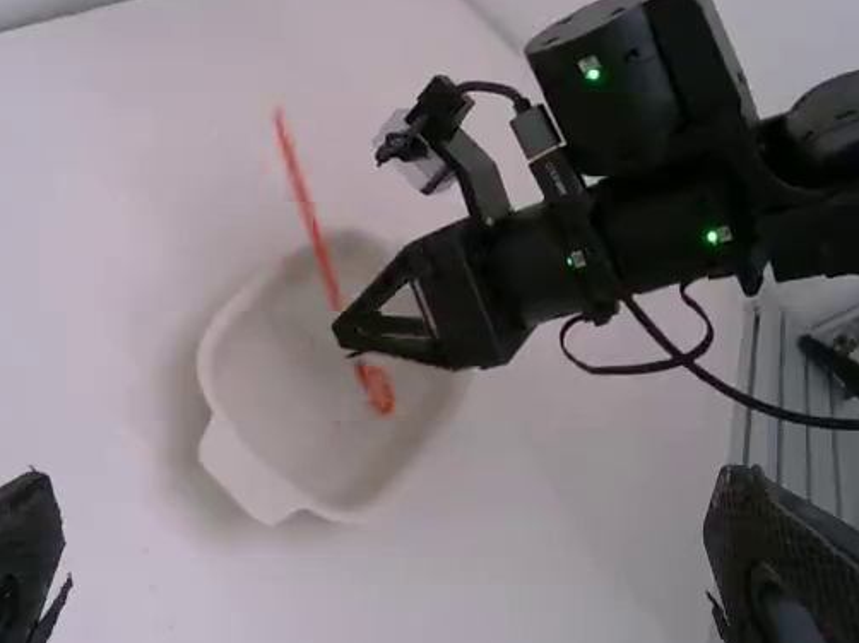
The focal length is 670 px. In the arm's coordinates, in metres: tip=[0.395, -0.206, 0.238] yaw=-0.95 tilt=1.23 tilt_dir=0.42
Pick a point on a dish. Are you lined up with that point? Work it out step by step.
Dish: at (216, 359)
Going straight down, the gripper lands: below the picture
Gap right in the picture ≈ 0.029 m
Gap up in the picture ≈ 0.172 m
Picture right, in the arm's axes = (cos(yaw), sin(yaw)) = (cos(-0.95), sin(-0.95)) = (0.582, -0.813)
Picture up, in the arm's axes = (-sin(yaw), cos(yaw)) = (0.813, 0.582)
Move = gap right × picture right + gap up × picture up = 0.029 × (0.582, -0.813) + 0.172 × (0.813, 0.582) = (0.157, 0.077) m
Target = tip + move = (0.395, -0.206) + (0.157, 0.077) = (0.552, -0.129) m
Distance to move = √(0.157² + 0.077²) = 0.175 m
Lined up (within 0.02 m)? 0.175 ≥ 0.02, so no
